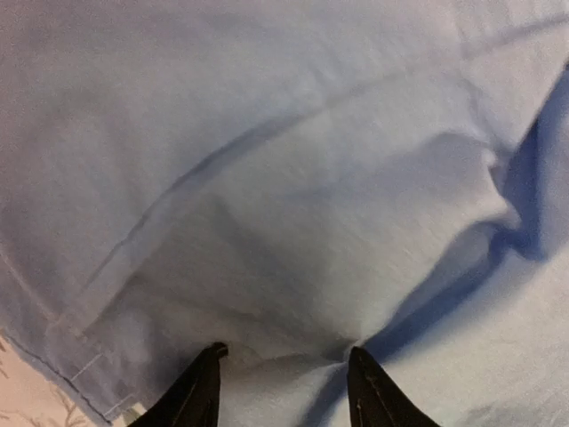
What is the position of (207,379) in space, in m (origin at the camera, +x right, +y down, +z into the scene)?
(-0.022, 0.051, 0.079)

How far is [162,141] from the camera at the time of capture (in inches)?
3.37

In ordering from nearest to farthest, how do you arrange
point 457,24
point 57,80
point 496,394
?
point 57,80, point 457,24, point 496,394

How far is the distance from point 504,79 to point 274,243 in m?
0.13

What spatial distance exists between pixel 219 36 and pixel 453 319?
0.467ft

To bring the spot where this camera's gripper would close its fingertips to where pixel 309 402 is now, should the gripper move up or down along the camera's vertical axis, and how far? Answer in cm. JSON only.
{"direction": "down", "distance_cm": 2.6}

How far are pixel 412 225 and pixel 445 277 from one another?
0.097 ft

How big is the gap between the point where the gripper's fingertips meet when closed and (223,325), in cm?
2.4

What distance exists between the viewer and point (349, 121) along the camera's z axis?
9.4 cm

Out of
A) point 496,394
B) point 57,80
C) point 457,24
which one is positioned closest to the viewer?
point 57,80

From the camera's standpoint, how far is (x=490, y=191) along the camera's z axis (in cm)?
10.5

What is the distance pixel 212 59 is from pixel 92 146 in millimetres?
47

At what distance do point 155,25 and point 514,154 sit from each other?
15.3cm

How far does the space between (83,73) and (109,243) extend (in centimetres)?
5.7

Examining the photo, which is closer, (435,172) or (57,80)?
(57,80)

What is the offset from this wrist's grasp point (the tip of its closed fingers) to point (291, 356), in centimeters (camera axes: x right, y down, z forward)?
(0.3, 0.1, 0.8)

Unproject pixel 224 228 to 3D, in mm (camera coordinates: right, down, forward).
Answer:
(-18, 6, 92)

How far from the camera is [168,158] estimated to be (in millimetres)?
86

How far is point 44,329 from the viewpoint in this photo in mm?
85

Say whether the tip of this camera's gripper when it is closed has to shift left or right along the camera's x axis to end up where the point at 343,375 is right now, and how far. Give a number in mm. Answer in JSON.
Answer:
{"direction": "right", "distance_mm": 24}

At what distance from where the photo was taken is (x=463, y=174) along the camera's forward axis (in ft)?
0.33

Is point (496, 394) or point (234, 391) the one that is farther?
point (496, 394)

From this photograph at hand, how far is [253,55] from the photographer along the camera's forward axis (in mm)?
87

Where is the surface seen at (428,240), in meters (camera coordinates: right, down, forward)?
(0.054, 0.012, 0.103)

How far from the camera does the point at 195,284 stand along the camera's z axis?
3.63 inches

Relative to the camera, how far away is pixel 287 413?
105 millimetres

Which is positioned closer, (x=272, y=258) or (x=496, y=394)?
(x=272, y=258)
